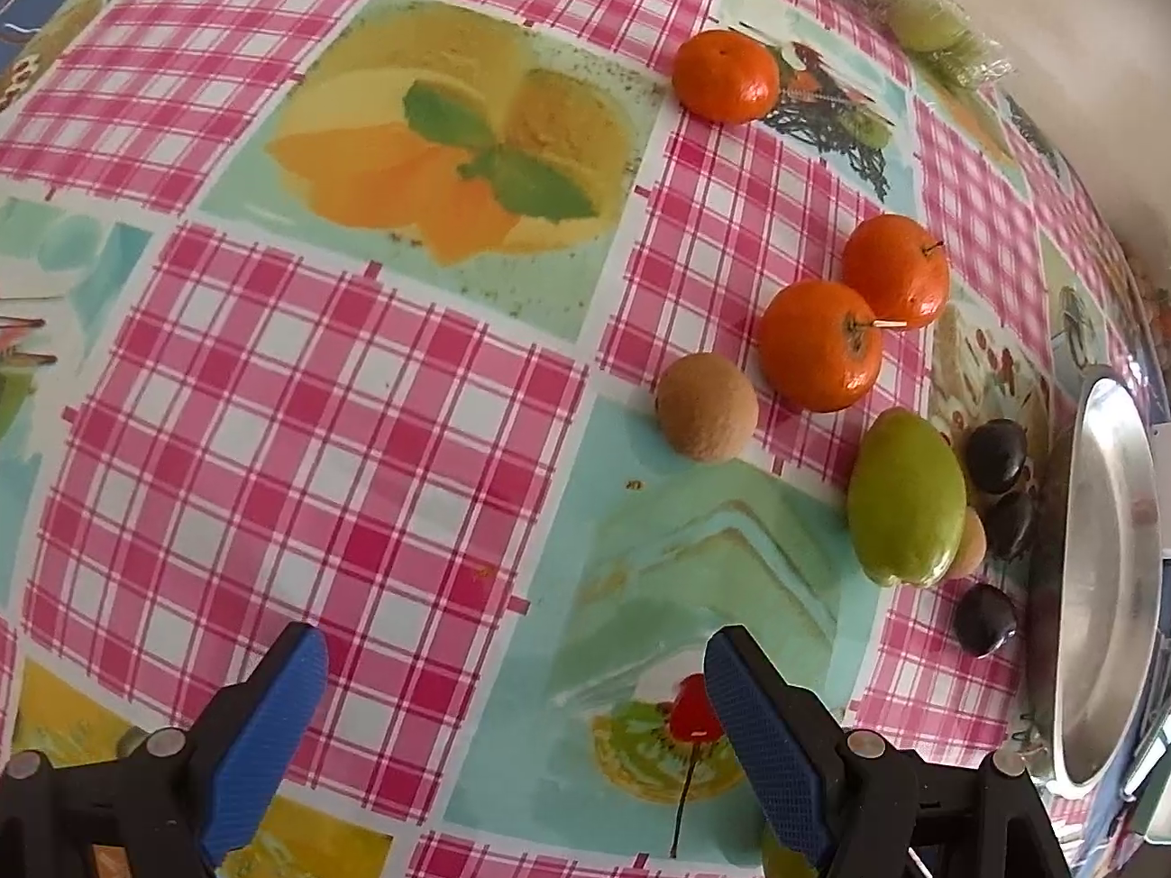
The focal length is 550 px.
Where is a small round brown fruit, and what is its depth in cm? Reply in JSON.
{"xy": [706, 405], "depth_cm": 12.2}
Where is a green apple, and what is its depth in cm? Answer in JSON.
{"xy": [906, 486], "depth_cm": 12.2}
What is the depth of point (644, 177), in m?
0.150
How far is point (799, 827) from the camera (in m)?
0.065
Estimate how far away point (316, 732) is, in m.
0.116
